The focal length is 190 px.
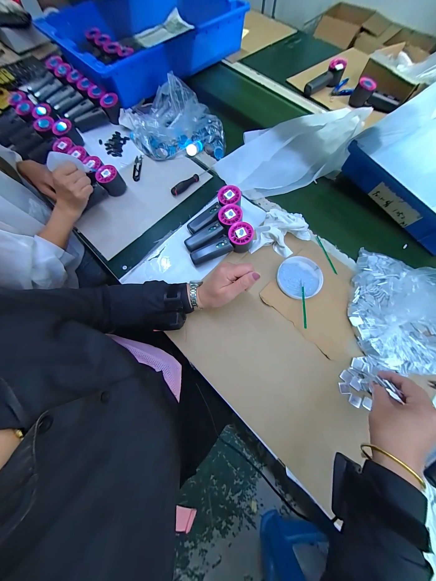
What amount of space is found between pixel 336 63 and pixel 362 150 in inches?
18.69

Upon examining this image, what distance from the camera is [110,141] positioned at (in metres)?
0.597

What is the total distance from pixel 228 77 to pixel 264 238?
802mm

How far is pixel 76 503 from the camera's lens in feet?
0.453

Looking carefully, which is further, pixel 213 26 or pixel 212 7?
pixel 212 7

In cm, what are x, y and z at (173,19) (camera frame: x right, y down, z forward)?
(-20.0, -122.8, 84.7)

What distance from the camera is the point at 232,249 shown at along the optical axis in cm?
44.8

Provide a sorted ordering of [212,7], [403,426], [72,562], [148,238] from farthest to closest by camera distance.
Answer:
[212,7] → [148,238] → [403,426] → [72,562]

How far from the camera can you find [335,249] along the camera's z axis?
1.550ft

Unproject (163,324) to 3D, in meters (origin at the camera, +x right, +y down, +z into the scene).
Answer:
(-0.103, 0.064, 0.352)

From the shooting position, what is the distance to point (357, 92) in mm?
632

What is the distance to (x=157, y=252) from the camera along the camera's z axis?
476 millimetres

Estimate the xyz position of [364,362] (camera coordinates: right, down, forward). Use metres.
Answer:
(0.299, 0.147, 0.383)

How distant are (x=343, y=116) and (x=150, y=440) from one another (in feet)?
2.910

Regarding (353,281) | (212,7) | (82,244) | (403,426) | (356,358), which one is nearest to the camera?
(403,426)

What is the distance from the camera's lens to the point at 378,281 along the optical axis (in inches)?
16.28

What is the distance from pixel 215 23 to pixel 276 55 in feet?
1.062

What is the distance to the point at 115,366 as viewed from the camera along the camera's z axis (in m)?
0.248

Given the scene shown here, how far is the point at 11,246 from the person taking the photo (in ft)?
1.214

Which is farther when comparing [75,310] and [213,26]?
[213,26]

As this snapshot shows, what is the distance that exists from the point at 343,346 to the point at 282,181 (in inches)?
18.12

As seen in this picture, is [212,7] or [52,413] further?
[212,7]

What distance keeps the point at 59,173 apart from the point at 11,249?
0.181 metres
